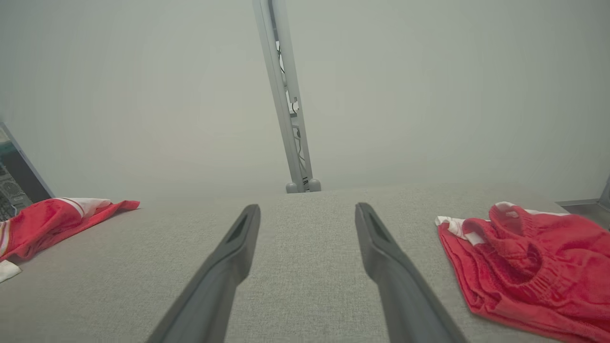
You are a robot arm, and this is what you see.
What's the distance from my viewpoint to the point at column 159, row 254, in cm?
It's about 33.8 centimetres away.
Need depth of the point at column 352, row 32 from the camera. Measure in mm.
I'd estimate 577 millimetres.
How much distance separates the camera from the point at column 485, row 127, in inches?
The depth is 24.7 inches.
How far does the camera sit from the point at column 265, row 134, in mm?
Roughly 712 millimetres from the viewpoint.
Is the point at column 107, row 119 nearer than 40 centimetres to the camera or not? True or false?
False.
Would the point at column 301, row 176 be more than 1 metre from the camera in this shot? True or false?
False.
